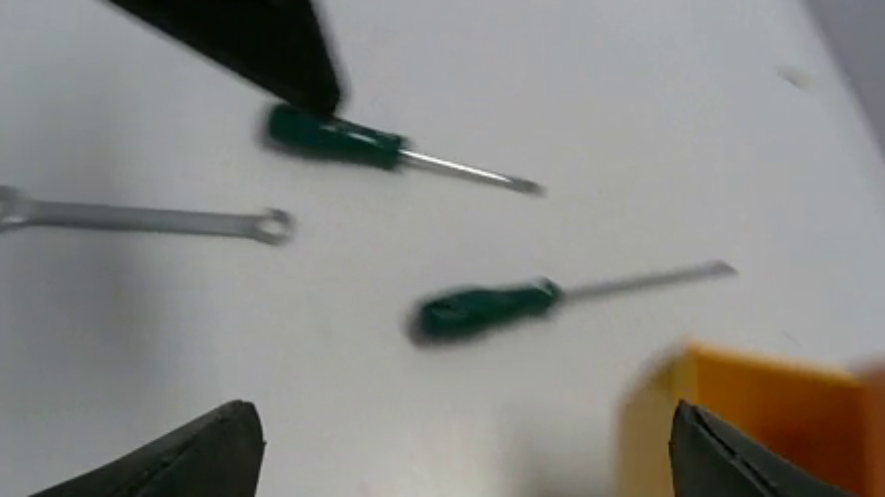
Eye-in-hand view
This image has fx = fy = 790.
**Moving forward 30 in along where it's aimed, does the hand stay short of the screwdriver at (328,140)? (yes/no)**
no

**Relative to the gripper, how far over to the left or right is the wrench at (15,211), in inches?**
left by 11.4 in

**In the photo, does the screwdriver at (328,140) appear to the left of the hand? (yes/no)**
yes

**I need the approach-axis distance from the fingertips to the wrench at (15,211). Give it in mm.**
roughly 276 mm

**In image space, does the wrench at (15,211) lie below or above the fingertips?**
above

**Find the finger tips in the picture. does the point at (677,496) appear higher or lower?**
lower

